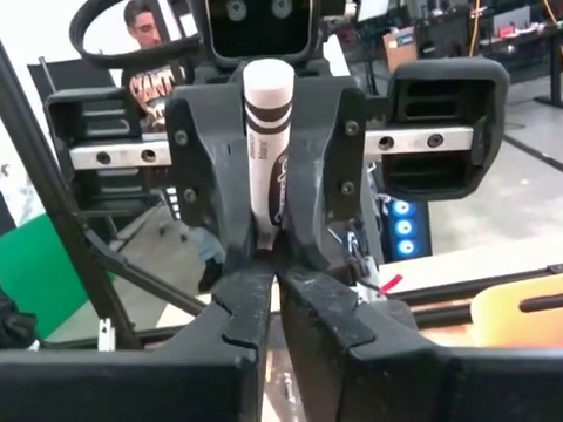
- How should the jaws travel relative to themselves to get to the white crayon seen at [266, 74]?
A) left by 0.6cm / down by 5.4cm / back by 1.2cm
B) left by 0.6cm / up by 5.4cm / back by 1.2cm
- B
